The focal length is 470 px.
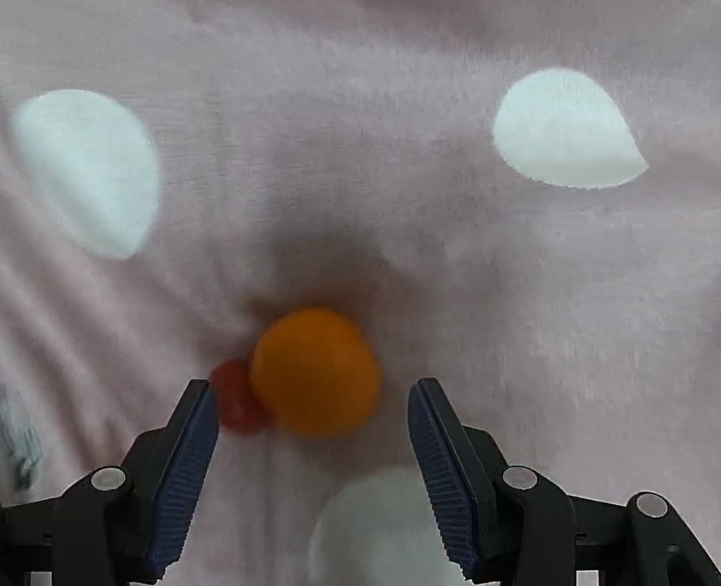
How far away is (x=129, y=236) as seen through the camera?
0.156 metres

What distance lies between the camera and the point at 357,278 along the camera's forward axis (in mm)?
160

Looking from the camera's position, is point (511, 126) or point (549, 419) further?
point (511, 126)

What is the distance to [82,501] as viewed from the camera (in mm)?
65

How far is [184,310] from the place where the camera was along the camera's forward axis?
0.169 m

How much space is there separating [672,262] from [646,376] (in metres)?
0.041

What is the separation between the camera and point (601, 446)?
0.140 m

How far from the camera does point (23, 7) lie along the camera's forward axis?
0.121 meters

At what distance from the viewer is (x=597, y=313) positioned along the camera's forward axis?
0.487ft

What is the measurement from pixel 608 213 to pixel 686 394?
6.9cm

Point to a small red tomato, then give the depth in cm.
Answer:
(236,404), 16.5 cm

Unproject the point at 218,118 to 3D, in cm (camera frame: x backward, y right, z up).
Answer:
(-15.7, -5.1, 6.4)

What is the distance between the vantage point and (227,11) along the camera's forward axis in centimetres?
14.7

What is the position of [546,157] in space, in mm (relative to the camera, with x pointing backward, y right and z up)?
(-167, 73, 52)

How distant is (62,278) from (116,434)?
6.7cm

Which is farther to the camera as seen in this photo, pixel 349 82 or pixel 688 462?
pixel 349 82

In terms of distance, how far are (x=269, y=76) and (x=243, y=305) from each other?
0.284 feet

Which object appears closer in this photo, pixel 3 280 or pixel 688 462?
pixel 688 462
